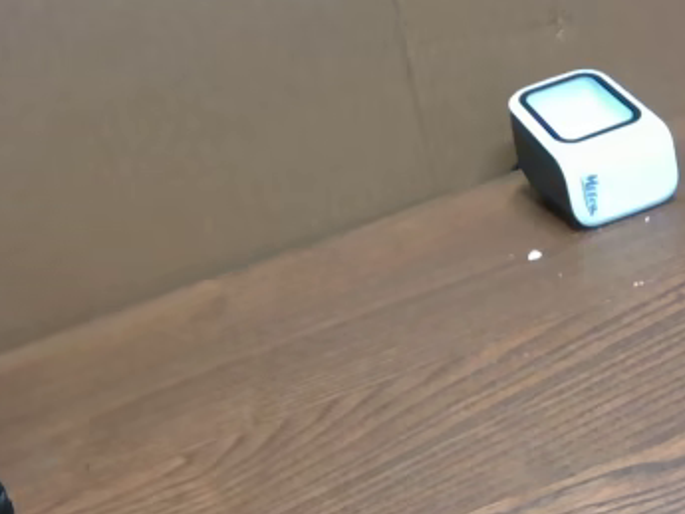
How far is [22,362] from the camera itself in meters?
0.591

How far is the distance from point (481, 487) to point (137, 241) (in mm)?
430

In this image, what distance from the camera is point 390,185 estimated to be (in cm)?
64.4

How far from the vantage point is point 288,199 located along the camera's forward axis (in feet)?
2.078

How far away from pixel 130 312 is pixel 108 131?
0.555 feet

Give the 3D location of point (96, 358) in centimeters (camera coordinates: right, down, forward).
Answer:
(-21.3, 8.8, 55.5)

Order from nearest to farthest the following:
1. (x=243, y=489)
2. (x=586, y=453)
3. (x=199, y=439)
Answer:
1. (x=586, y=453)
2. (x=243, y=489)
3. (x=199, y=439)

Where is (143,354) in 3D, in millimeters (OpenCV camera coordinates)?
(-166, 82, 537)

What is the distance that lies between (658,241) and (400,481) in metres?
0.269

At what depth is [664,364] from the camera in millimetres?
351

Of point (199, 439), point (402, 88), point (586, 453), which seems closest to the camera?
point (586, 453)

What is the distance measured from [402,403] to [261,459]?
0.091 metres

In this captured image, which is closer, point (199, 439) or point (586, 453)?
point (586, 453)

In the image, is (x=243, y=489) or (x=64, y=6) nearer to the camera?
(x=243, y=489)

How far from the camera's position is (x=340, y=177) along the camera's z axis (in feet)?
2.080

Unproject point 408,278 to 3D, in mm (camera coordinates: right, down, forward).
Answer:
(53, 18, 518)

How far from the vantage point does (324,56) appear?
589mm

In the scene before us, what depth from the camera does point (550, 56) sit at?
623 millimetres

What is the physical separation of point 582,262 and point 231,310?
29.0 centimetres

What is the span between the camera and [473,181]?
0.657 meters

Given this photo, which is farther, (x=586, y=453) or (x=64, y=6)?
(x=64, y=6)

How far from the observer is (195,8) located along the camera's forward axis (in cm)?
55.8

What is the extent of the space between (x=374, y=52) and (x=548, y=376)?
35.2 cm
